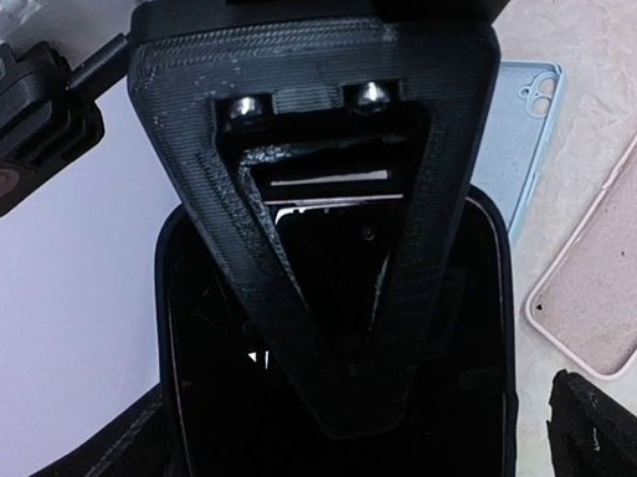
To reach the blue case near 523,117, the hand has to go right.
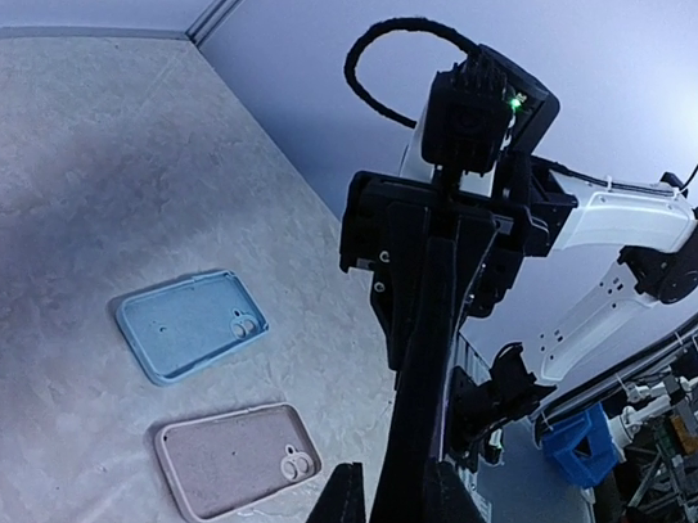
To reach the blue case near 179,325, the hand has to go left.
